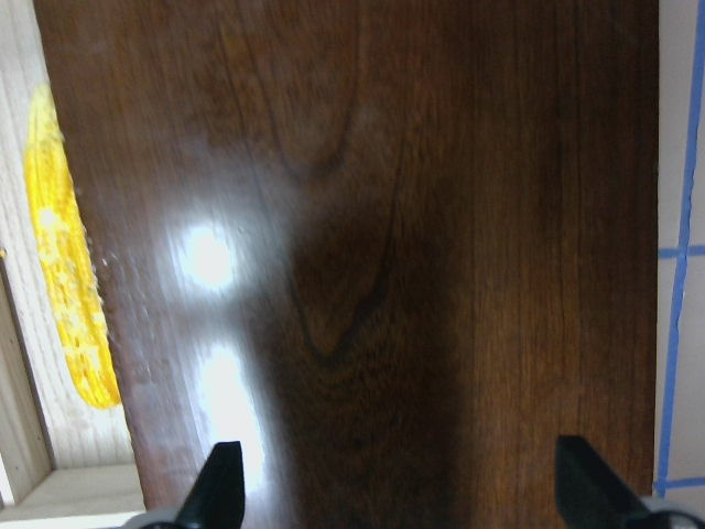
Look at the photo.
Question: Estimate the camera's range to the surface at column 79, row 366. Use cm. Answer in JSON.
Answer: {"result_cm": 27.6}

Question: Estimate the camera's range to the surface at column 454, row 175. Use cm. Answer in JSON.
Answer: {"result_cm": 21.4}

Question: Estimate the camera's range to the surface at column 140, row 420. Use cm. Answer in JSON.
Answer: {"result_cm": 23.4}

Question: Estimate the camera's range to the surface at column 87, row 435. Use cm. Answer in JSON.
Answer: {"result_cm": 33.9}

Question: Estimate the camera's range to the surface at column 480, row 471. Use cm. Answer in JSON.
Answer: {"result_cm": 24.7}

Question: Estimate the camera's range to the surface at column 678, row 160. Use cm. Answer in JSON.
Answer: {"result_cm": 41.4}

